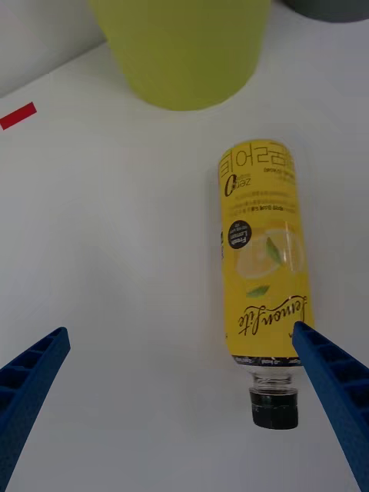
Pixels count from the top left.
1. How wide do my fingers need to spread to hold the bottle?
Side to side, the width of the bottle is about 2.3 in.
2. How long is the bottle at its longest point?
The true length of the bottle, not its pixel size, is 8.1 in.
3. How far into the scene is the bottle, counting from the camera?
The z-distance from the camera to the bottle is 8.1 in.
